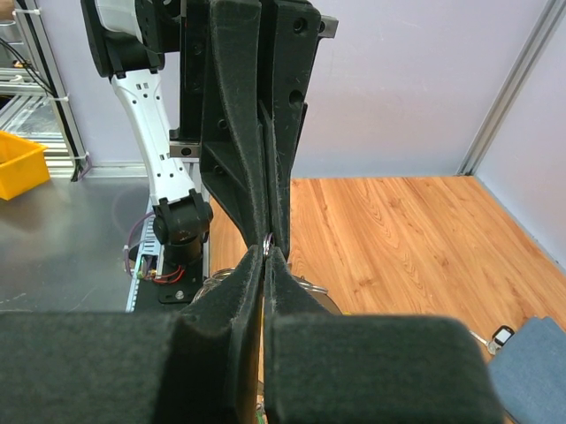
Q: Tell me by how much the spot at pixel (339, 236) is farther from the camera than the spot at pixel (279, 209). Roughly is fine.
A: My estimate is 0.56 metres.
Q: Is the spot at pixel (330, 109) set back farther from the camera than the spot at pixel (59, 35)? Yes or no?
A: Yes
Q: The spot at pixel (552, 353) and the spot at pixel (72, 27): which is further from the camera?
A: The spot at pixel (72, 27) is more distant.
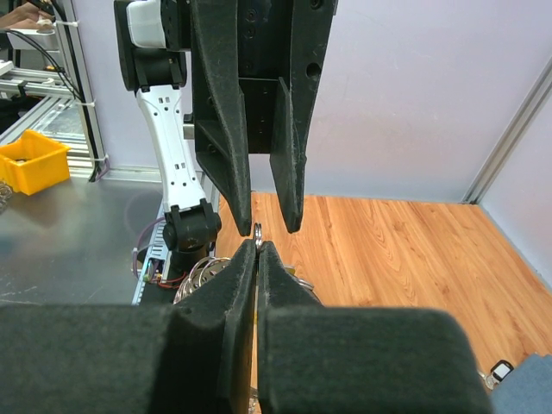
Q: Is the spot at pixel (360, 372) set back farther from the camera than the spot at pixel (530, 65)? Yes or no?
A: No
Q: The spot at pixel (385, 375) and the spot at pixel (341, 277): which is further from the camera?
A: The spot at pixel (341, 277) is more distant.
